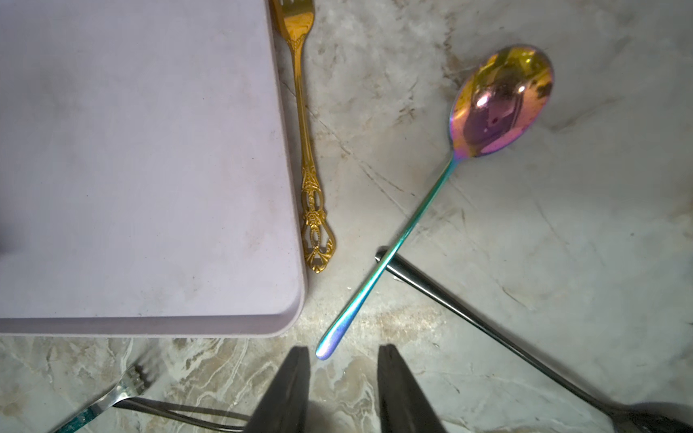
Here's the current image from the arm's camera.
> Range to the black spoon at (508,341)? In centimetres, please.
About 16.4 centimeters.
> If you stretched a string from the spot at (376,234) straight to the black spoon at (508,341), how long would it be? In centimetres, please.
Roughly 9.6 centimeters.
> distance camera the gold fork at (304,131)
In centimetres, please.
Close to 17.0 centimeters.
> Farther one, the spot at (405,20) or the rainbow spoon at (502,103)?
I think the spot at (405,20).
